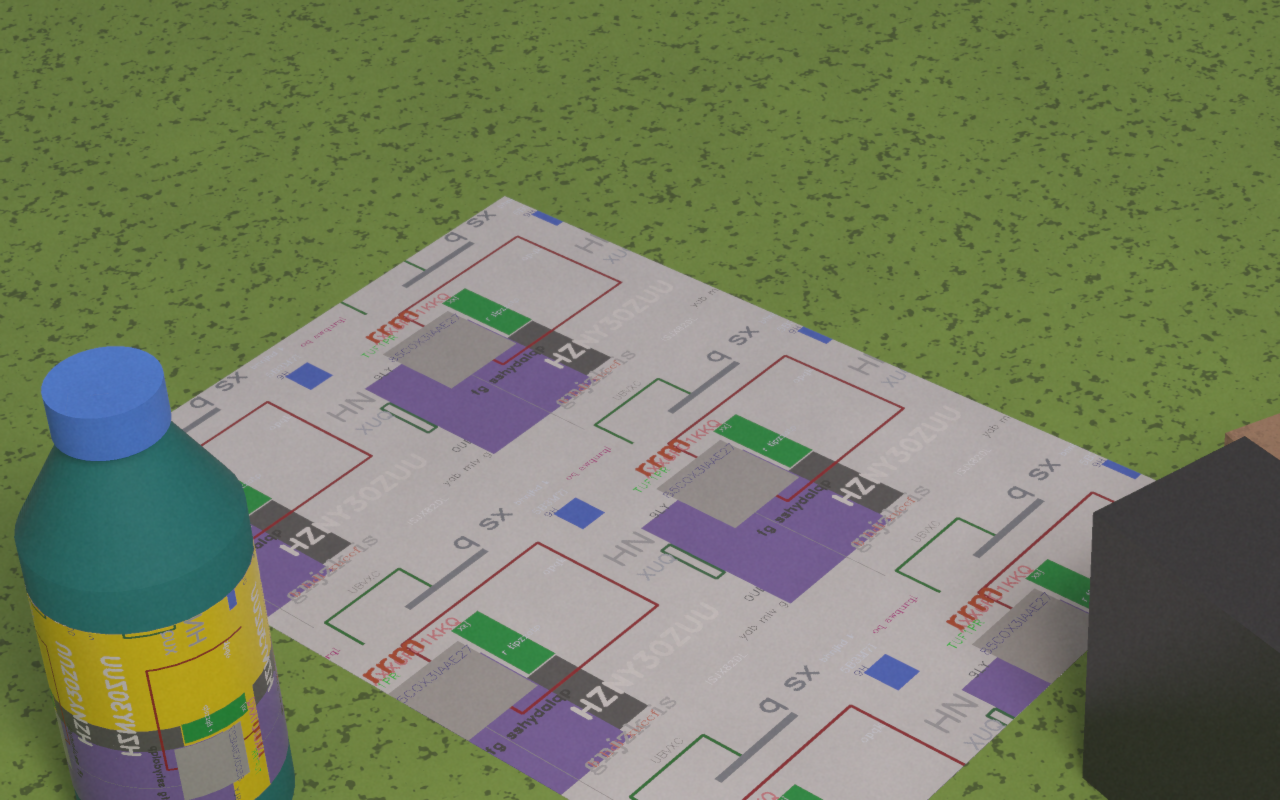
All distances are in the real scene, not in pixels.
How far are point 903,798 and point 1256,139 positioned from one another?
0.353m

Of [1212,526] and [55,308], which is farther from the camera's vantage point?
[55,308]

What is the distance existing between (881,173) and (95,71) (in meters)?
0.310

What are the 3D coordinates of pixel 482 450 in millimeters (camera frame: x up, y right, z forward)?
(-16, -49, 929)

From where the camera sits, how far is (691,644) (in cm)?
85.0

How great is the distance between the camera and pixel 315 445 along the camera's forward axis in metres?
0.936

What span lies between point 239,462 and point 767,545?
0.565 ft

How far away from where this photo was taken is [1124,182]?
103.0 cm

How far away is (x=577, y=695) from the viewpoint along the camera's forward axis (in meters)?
0.835

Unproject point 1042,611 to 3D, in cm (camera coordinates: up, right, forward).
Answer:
(-6.1, 11.5, 85.2)

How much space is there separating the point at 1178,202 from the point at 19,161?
16.43 inches

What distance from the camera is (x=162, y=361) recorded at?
978 millimetres

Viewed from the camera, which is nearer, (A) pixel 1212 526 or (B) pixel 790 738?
(A) pixel 1212 526

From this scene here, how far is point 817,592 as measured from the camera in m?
0.865

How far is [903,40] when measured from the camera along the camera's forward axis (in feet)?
3.666

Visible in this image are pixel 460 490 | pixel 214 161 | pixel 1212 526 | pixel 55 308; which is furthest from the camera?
pixel 214 161

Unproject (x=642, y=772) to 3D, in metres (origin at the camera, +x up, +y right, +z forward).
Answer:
(-0.101, 0.001, 0.809)

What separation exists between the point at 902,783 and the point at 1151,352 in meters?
0.213

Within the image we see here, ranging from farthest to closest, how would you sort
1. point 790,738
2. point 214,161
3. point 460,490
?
point 214,161 → point 460,490 → point 790,738

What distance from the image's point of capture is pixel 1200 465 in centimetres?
75.3

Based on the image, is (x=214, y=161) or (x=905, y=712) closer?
(x=905, y=712)

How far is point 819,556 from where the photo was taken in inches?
34.56

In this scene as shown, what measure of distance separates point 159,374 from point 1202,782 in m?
0.279
